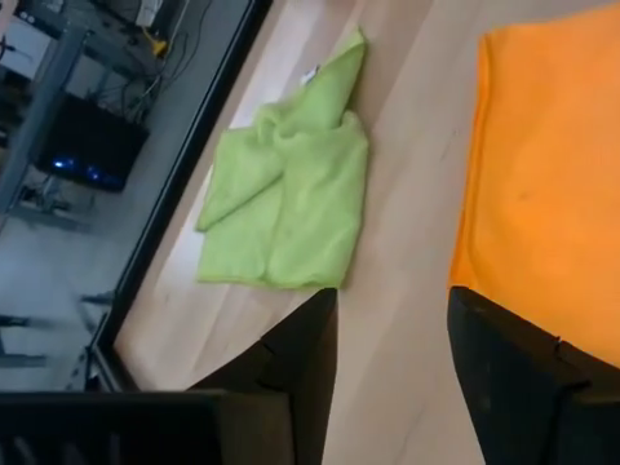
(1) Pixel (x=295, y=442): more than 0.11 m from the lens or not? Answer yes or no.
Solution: no
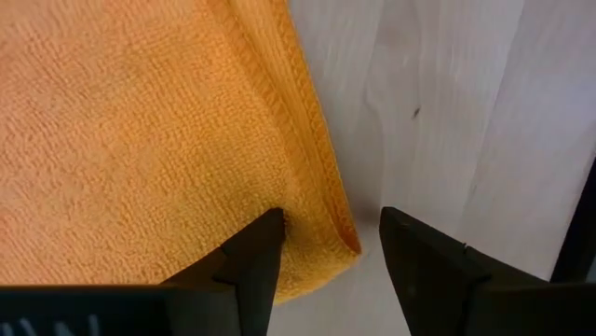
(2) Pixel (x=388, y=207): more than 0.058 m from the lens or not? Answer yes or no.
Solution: yes
